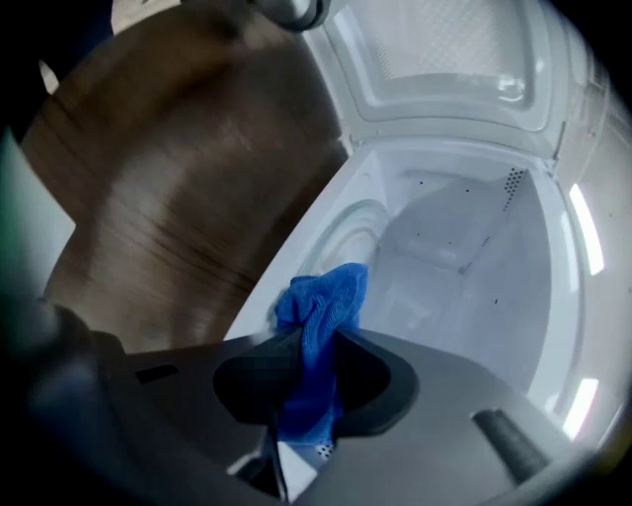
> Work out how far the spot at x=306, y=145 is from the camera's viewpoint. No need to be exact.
148 mm
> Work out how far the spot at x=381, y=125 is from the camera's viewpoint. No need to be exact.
134 mm
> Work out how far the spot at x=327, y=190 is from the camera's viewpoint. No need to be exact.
153 mm
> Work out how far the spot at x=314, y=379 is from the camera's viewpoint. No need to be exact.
89 mm
